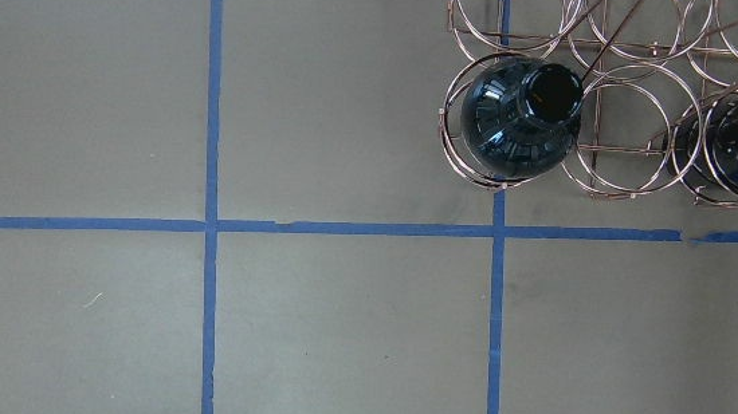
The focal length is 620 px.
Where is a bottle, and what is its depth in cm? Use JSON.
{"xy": [523, 102], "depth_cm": 27.3}
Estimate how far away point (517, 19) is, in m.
0.52
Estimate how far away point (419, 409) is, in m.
0.53
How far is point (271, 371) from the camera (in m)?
0.53
